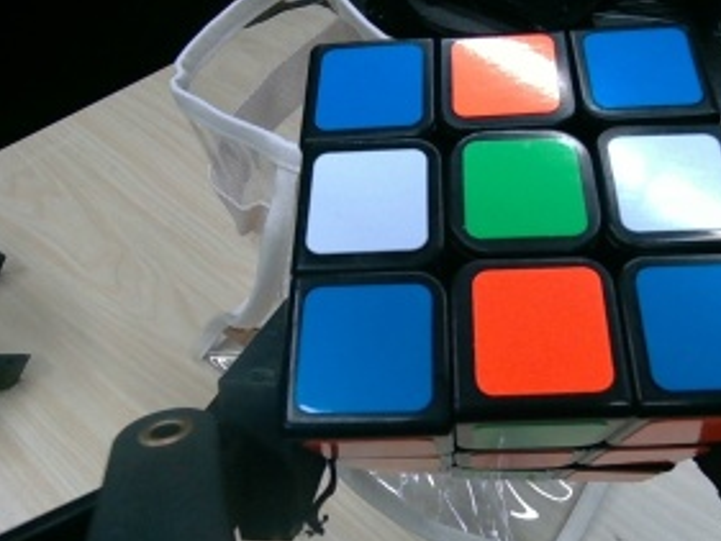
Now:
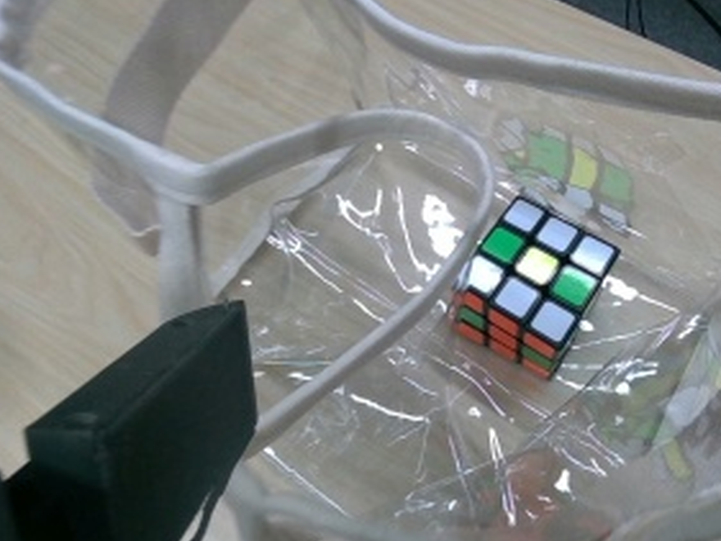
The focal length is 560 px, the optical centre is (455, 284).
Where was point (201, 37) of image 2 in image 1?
[293, 96]
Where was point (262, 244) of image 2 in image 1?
hidden
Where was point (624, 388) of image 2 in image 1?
hidden
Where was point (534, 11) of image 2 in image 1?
hidden
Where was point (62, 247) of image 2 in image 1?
[135, 262]
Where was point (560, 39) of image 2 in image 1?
hidden
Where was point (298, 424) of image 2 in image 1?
hidden
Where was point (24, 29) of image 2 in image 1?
[192, 76]
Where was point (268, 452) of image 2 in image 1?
hidden
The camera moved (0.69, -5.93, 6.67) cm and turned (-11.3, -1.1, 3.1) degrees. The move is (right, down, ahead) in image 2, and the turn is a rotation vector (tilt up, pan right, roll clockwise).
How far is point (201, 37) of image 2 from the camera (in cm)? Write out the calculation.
Match in image 1: (293, 96)
Lens distortion: small
With the camera's turn undone = (293, 96) rotated by (11.3, 1.1, -3.1) degrees = (277, -26)
Disparity in x = 277 − 201 = 76 px
Pixels from centre = 277 − 455 = -178 px
Depth = (focal length × move right − pixels from centre × move ahead) / disparity = (560 × 0.69 − (-178) × 6.67) / 76 = (386.4 − (-1187.26)) / 76 = 1573.66 / 76 = 20.7 cm
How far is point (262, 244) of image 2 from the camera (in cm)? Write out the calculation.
Match in image 1: hidden, so can't triangulate
Depth ≈ 32.0 cm
